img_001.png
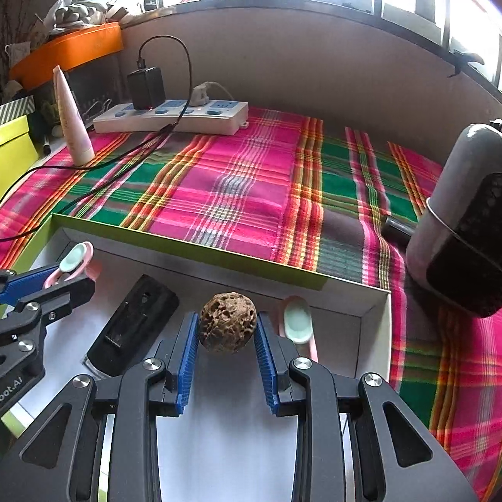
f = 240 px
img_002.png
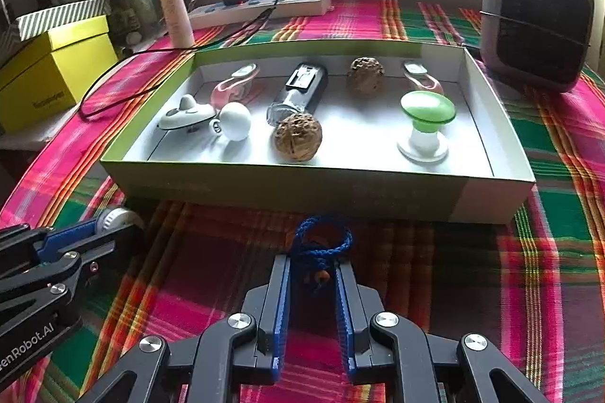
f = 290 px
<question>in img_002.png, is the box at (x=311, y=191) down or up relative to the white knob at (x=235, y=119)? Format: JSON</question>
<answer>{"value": "down"}</answer>
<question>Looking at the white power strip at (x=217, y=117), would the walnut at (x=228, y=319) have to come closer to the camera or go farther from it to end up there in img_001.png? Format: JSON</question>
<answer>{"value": "farther"}</answer>
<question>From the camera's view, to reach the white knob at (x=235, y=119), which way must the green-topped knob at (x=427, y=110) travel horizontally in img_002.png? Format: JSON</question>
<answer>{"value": "left"}</answer>
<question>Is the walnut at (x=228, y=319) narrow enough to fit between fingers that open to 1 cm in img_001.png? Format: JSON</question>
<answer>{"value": false}</answer>
